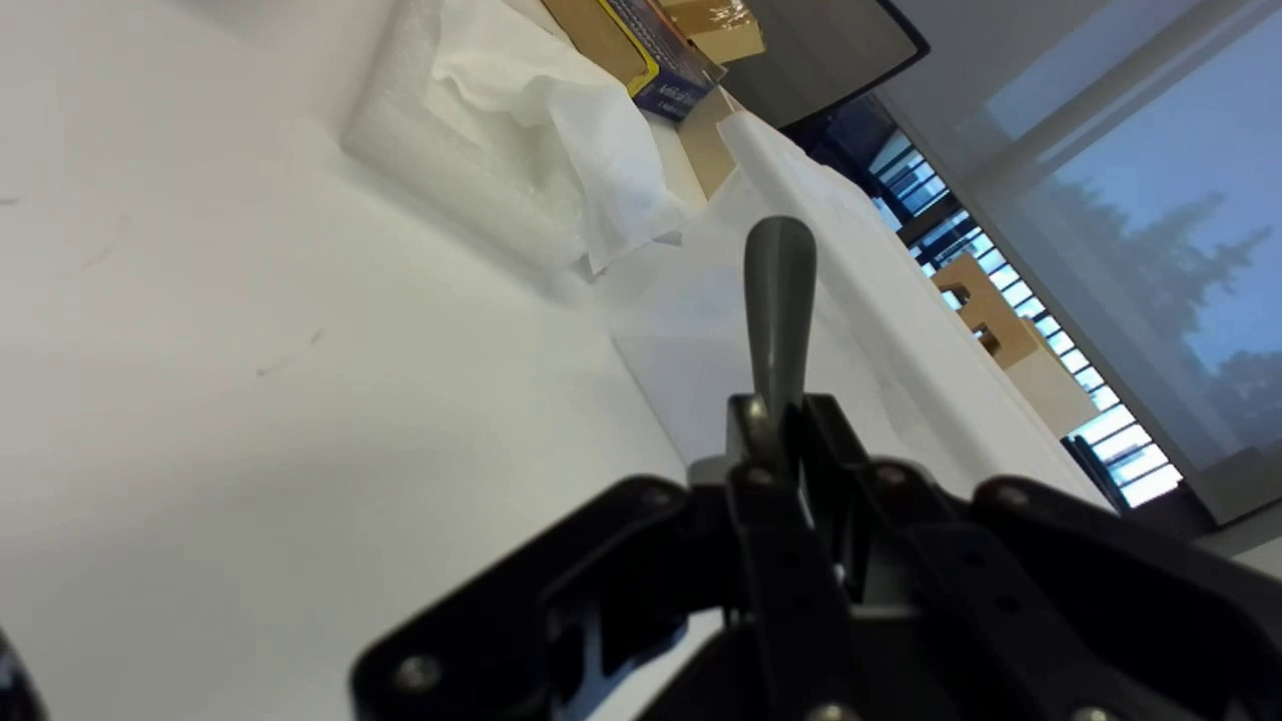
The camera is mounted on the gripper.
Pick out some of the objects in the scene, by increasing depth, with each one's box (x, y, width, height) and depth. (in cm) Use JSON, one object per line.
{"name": "white foam sheet", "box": [610, 113, 497, 394], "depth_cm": 28.1}
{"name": "white tissue", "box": [344, 0, 343, 273], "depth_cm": 38.5}
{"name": "cardboard box", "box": [931, 254, 169, 183], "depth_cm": 66.2}
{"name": "cardboard box", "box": [543, 0, 173, 121], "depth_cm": 66.7}
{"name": "cardboard box", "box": [677, 86, 66, 112], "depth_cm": 72.1}

